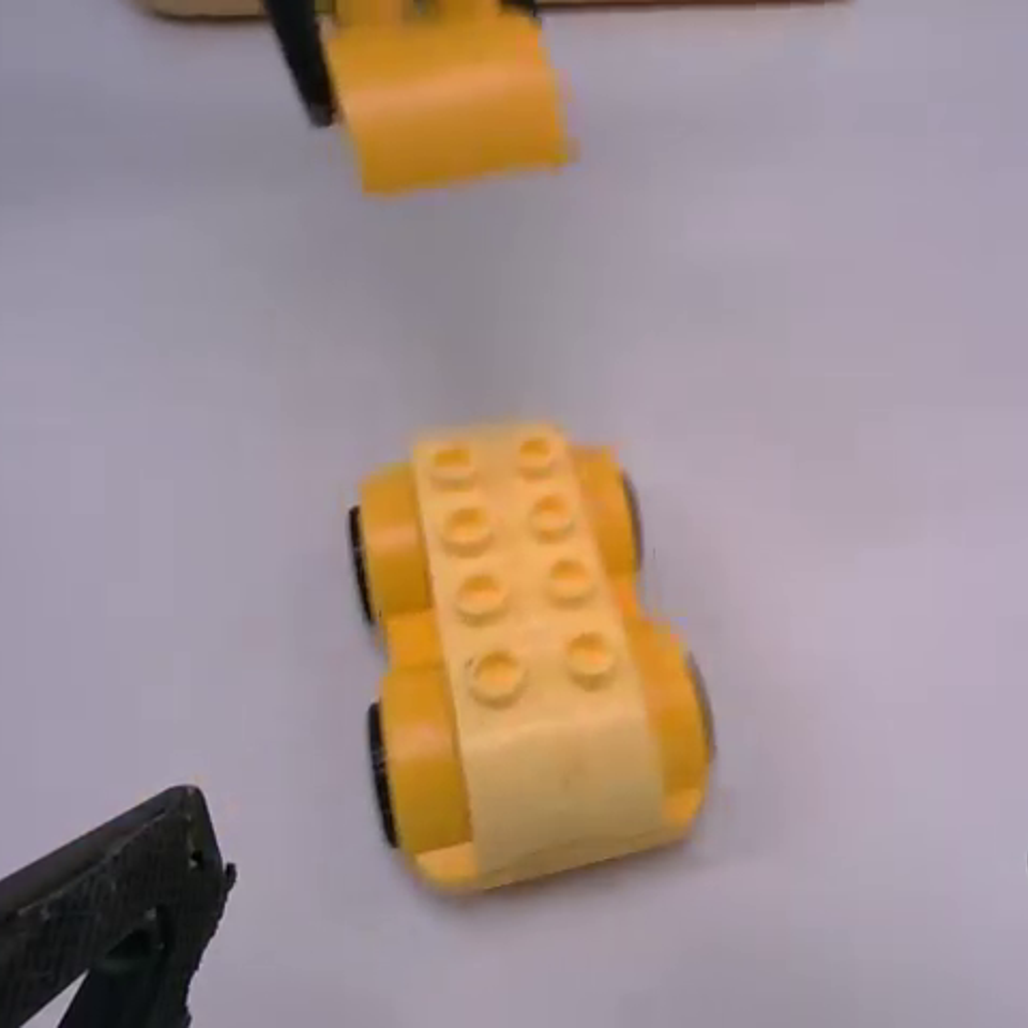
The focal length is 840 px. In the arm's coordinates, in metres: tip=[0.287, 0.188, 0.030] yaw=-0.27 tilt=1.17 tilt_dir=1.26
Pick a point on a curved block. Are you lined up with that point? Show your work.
Curved block: pixel (452, 118)
Where the gripper would land, going straight down: (591, 981)
Error right in the image: about -0.029 m
Error up in the image: about 0.091 m
Image right, in the arm's axes = (cos(yaw), sin(yaw)) = (cos(-0.27), sin(-0.27)) = (0.964, -0.267)
Image up, in the arm's axes = (-sin(yaw), cos(yaw)) = (0.267, 0.964)
Move = error right * image right + error up * image up = -0.029 * (0.964, -0.267) + 0.091 * (0.267, 0.964) = (-0.004, 0.095) m
Target = tip + move = (0.287, 0.188) + (-0.004, 0.095) = (0.283, 0.283) m
Distance to move = sqrt((-0.004)^2 + 0.095^2) = 0.095 m
Lined up (within 0.02 m)? 0.095 >= 0.02, so no
